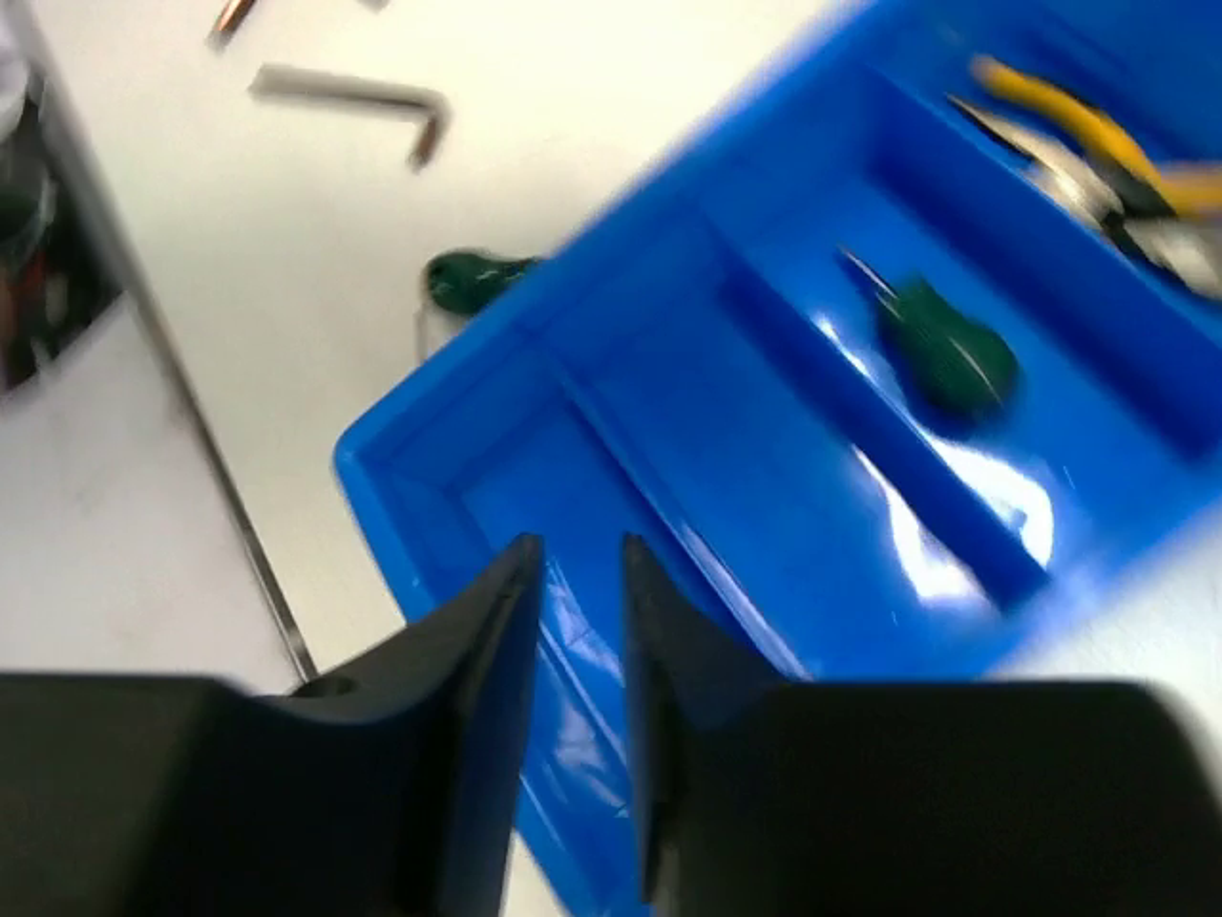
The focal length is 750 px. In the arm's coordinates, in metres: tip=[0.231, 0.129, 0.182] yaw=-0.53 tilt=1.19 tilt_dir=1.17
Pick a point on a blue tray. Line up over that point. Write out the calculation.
Blue tray: pixel (684, 386)
Going straight down, the gripper lands at: (723, 621)
Offset right in the picture ~ -0.012 m
Offset up in the picture ~ 0.102 m
Picture right, in the arm's axes = (cos(yaw), sin(yaw)) = (cos(-0.53), sin(-0.53)) = (0.863, -0.506)
Picture up, in the arm's axes = (-sin(yaw), cos(yaw)) = (0.506, 0.863)
Move = offset right * picture right + offset up * picture up = -0.012 * (0.863, -0.506) + 0.102 * (0.506, 0.863) = (0.041, 0.094) m
Goal = tip + move = (0.231, 0.129) + (0.041, 0.094) = (0.272, 0.223) m
Length of the move = sqrt(0.041**2 + 0.094**2) = 0.103 m
Lined up already (within 0.02 m)? 0.103 >= 0.02, so no
